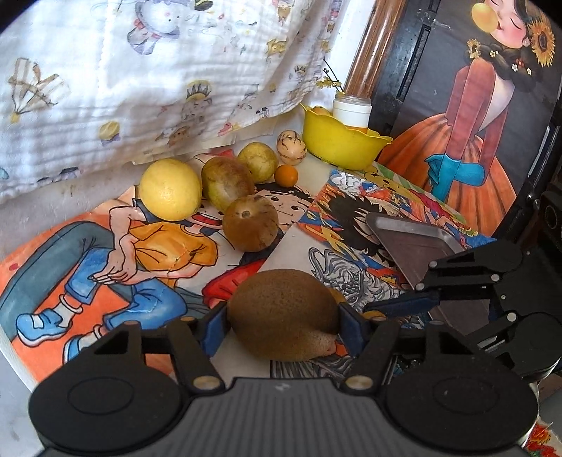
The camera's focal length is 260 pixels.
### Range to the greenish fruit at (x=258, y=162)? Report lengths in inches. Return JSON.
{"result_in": 12.3}

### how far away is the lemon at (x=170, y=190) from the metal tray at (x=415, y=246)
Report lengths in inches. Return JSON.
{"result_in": 12.7}

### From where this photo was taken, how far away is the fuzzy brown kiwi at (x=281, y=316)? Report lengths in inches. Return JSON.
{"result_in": 5.0}

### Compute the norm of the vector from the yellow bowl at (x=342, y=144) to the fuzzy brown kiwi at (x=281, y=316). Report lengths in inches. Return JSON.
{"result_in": 17.1}

